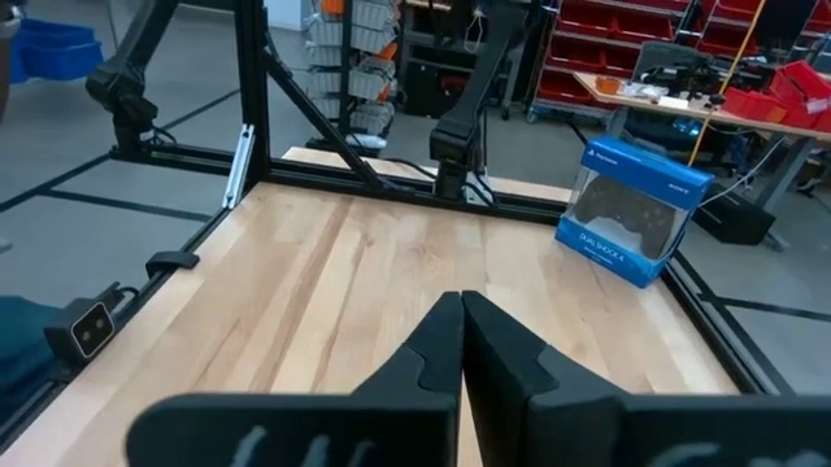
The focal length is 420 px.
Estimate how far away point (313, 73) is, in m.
2.64
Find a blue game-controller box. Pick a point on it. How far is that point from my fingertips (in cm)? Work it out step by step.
Where the fingertips would meet: at (455, 305), depth ≈ 10.9 cm
Blue game-controller box: at (632, 214), depth ≈ 64.1 cm
Ahead = object depth - fingertip depth = 64.1 - 10.9 = 53.2 cm
Right of the fingertips ≈ 32.8 cm
Down from the fingertips ≈ -4.9 cm
Distance = sqrt(ahead^2 + right^2 + down^2) = sqrt(53.2^2 + 32.8^2 + (-4.9)^2) = 62.7 cm
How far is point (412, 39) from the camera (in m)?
3.73
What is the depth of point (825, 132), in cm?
219.5
